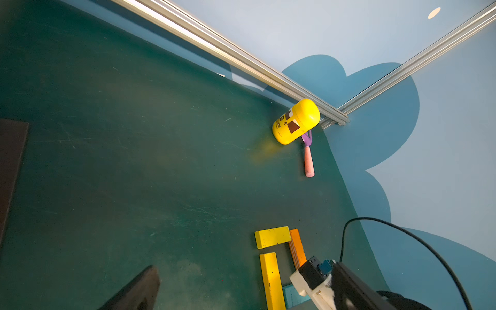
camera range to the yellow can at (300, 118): 42 centimeters
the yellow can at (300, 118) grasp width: 7 centimeters
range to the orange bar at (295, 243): 36 centimeters
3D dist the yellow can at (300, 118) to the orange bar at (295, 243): 26 centimeters
